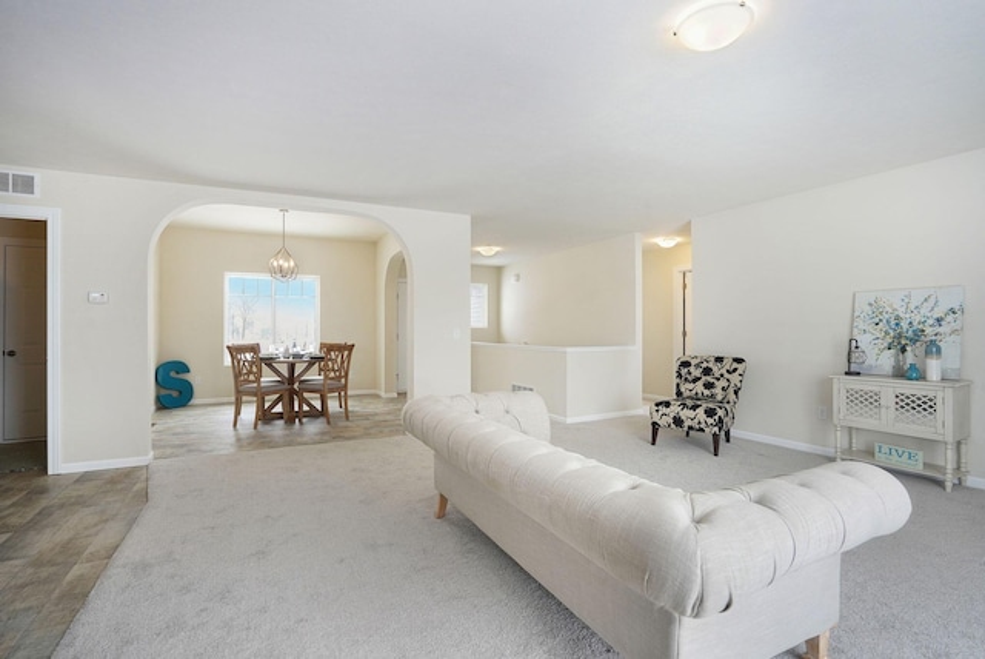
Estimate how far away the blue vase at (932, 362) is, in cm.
359.0
